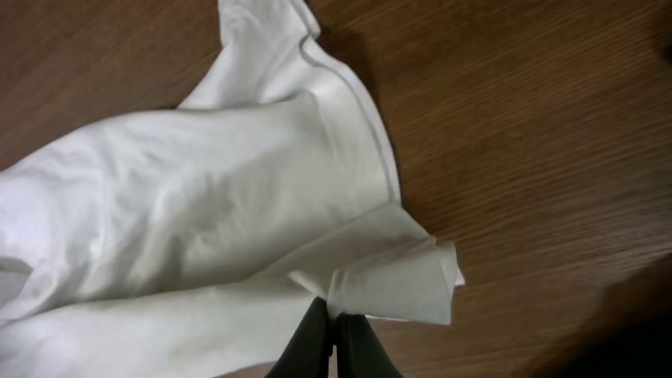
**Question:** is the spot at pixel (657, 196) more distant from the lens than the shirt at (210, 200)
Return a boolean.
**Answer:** False

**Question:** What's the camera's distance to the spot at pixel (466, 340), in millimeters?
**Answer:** 209 mm

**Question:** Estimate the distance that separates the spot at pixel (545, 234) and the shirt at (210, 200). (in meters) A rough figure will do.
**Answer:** 0.21 m

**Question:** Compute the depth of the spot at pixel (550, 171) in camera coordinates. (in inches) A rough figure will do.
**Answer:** 7 in

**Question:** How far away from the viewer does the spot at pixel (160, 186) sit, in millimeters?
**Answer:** 245 mm

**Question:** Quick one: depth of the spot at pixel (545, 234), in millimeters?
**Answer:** 188 mm

